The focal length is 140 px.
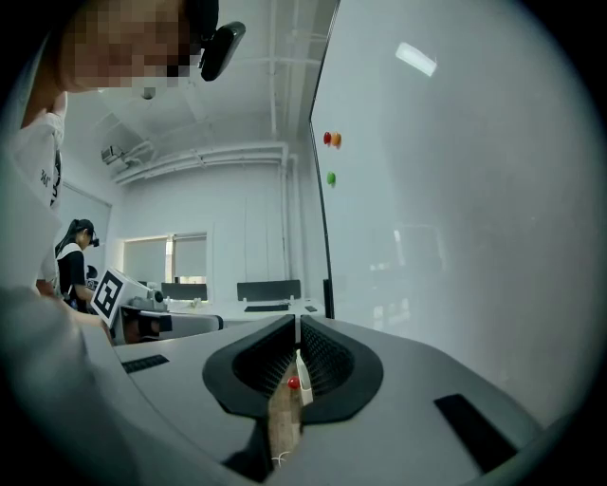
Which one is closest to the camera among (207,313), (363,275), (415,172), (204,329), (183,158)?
(415,172)

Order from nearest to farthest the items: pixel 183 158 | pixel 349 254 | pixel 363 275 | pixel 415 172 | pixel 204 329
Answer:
1. pixel 415 172
2. pixel 204 329
3. pixel 363 275
4. pixel 349 254
5. pixel 183 158

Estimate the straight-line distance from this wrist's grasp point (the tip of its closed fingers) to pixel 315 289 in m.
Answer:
1.91

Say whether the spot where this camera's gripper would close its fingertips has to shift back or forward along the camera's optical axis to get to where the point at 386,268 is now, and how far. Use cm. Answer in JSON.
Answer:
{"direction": "forward", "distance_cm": 4.4}

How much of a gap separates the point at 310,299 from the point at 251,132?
9.337 ft

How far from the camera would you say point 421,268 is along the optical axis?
102mm

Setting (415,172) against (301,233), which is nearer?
(415,172)

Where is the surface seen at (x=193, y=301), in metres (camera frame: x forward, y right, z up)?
(1.604, -1.472, -0.796)

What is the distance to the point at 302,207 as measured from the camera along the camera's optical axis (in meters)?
2.11

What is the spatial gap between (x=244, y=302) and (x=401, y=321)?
192.2 centimetres

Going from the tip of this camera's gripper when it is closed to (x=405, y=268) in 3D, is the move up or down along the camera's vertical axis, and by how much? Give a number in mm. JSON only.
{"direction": "up", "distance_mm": 29}

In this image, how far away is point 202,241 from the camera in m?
1.95

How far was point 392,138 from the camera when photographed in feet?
0.38

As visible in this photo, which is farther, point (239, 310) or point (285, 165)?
point (285, 165)

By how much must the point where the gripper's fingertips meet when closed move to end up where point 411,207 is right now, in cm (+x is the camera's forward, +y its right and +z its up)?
(0.3, 10.7, 8.6)

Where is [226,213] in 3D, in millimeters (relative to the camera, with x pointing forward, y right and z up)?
(1988, -1138, 454)

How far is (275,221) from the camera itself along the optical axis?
2.04 metres

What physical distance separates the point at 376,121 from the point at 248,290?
195.6 centimetres

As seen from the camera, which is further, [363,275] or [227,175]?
[227,175]

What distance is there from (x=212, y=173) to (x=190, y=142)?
0.86 meters

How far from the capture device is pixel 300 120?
190.8cm

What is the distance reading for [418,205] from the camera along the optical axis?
3.97 inches

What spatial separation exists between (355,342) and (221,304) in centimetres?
197.9

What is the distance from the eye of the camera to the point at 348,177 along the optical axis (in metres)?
0.23

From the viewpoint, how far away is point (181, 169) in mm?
1813

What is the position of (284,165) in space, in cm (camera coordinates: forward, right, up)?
(207.1, -27.5, 121.6)

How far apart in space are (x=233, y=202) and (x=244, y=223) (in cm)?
39.0
